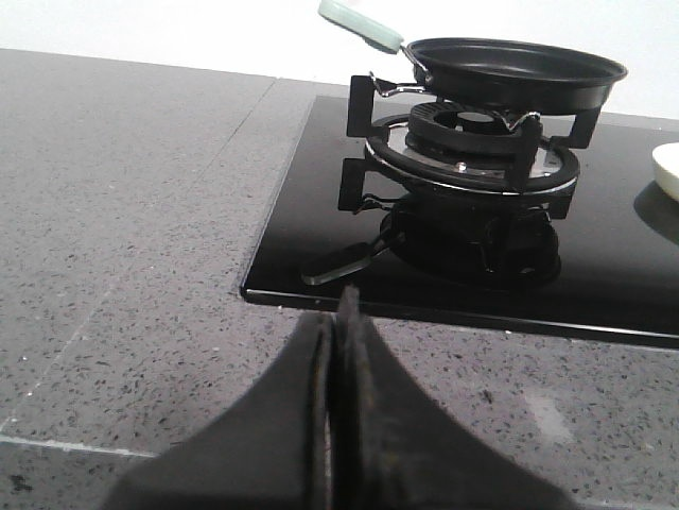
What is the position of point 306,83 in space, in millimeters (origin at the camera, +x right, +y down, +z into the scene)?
(-46, -195, 689)

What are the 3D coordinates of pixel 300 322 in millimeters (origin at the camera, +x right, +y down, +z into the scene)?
(-9, 21, 118)

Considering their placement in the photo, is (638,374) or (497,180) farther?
(497,180)

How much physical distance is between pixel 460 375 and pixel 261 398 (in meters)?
0.153

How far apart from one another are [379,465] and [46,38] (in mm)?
787

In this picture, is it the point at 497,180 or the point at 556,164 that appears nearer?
the point at 497,180

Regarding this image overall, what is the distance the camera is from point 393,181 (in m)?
0.393

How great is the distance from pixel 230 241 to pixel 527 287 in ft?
0.539

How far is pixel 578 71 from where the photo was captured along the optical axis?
17.51 inches

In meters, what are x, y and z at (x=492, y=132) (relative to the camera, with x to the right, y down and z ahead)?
(0.117, -0.076, 0.401)

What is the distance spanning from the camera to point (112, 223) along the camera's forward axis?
30.4cm

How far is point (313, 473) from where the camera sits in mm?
62

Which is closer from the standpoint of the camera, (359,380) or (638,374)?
(359,380)

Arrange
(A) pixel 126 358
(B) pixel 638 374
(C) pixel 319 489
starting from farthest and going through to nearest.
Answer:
(B) pixel 638 374
(A) pixel 126 358
(C) pixel 319 489

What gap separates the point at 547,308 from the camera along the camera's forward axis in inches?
10.20

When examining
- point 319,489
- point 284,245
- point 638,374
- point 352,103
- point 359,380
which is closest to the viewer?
point 319,489

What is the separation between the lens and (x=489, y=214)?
0.354 m

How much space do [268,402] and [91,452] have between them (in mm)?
123

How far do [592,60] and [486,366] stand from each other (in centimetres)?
32.6

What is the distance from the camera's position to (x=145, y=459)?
0.551 ft

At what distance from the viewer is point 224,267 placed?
0.273 meters

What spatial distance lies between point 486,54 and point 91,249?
0.383 metres

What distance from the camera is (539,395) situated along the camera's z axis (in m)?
0.210
